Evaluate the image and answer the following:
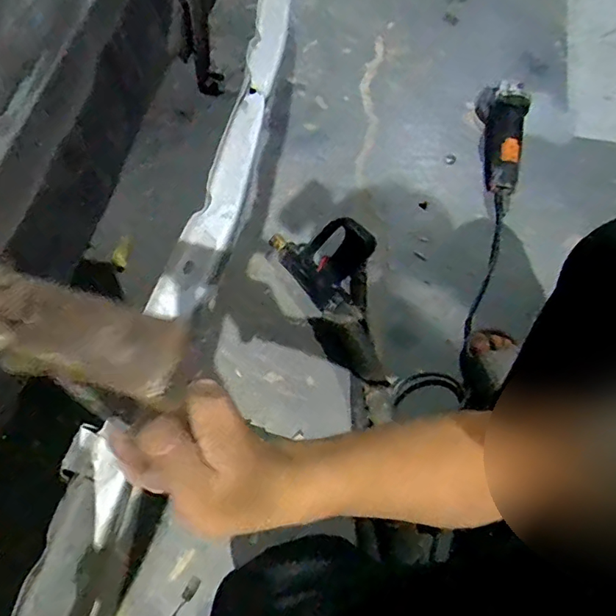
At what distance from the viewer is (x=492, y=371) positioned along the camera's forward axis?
75.8 cm

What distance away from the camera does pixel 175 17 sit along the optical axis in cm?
51.3

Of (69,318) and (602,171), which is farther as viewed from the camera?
(602,171)

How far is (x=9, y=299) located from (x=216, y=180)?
27.9 centimetres

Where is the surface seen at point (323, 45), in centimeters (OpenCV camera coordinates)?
(3.1, -54.3, 101.0)

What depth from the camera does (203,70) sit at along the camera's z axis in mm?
621

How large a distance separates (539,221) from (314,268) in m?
0.43

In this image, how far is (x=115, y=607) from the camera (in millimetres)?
677

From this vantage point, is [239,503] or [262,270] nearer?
[239,503]

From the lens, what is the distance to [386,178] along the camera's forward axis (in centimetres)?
94.7

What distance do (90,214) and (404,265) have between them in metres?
0.59

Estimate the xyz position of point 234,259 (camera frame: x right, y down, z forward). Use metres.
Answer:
(-0.131, -0.086, 0.870)

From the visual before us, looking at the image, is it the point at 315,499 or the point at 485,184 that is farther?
the point at 485,184

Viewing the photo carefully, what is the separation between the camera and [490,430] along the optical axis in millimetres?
736

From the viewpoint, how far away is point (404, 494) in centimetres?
33.1

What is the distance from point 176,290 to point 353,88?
806 mm

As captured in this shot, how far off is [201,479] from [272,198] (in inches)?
29.82

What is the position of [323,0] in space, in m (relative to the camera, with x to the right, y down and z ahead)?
(0.033, -0.666, 1.059)

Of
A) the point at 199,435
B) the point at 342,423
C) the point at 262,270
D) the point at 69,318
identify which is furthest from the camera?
the point at 262,270

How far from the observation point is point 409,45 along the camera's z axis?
1.01 m

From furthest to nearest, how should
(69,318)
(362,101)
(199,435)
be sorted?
1. (362,101)
2. (199,435)
3. (69,318)

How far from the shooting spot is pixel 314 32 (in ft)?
3.29

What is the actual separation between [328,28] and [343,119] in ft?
0.63
